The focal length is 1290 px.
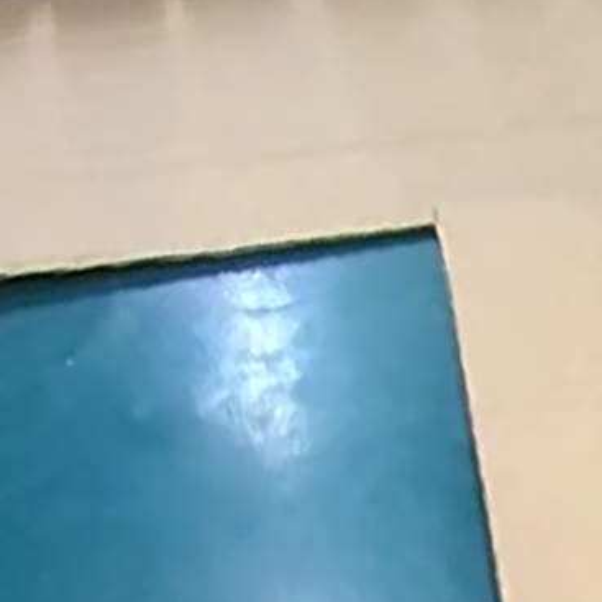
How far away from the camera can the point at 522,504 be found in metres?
0.29

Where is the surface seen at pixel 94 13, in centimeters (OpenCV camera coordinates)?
(-7.5, -10.4, 47.1)

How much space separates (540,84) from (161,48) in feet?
0.44

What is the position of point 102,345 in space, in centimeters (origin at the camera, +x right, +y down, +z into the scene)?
(-6.1, 1.4, 39.9)

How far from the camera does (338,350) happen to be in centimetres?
38.6

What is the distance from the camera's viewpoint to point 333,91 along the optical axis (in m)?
0.44

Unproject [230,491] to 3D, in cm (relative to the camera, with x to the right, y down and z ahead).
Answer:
(-2.0, 5.3, 36.4)

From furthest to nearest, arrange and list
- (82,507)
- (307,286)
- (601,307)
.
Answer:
(307,286), (82,507), (601,307)

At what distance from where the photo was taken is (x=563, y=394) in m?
0.31

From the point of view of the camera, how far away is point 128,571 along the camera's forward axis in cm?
35.1

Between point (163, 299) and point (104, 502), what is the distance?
0.07 m

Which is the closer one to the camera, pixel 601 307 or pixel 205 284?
pixel 601 307

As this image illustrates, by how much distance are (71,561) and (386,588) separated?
0.09 m

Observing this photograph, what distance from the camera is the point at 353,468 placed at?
1.193 ft

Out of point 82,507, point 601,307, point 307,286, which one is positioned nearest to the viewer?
point 601,307

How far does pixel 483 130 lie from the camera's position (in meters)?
0.42

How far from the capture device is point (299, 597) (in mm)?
343

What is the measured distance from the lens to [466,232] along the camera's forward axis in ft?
1.13

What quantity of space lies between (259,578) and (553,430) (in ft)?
0.31

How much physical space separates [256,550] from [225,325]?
0.244 feet

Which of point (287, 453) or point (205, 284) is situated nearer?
point (287, 453)

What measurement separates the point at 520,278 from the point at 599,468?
5.6 cm
